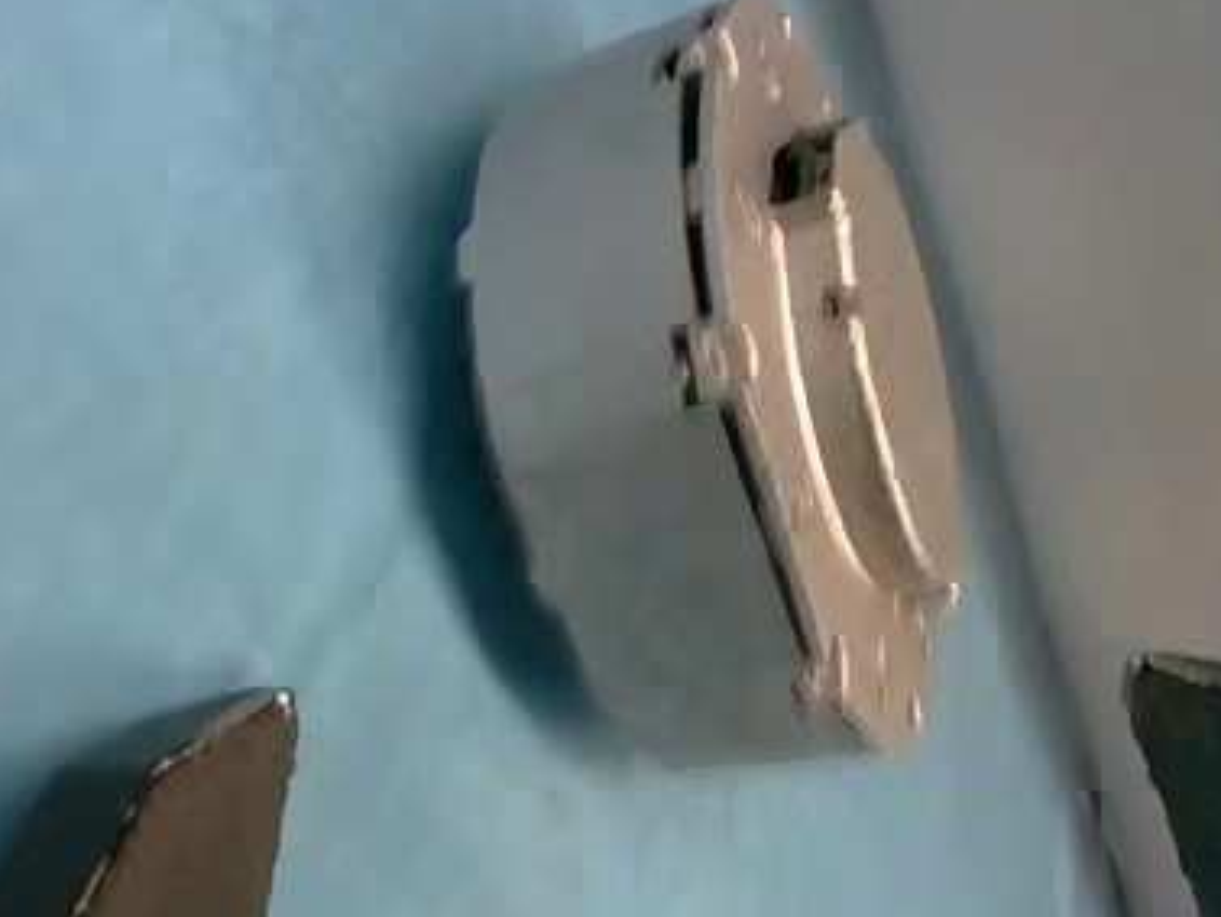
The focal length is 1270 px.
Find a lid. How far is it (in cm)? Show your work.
Position in the image: (843, 419)
Edge pixels: (632, 33), (794, 760)
Size in pixels = sqrt((794 - 632)^2 + (760 - 33)^2) = 745 px
Actual size: about 8.0 cm
Depth = focal length * actual size / size in pixels = 1270 * 8.0 / 745 = 13.6 cm
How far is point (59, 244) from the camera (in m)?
0.10
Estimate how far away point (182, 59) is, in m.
0.11
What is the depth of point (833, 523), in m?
0.13
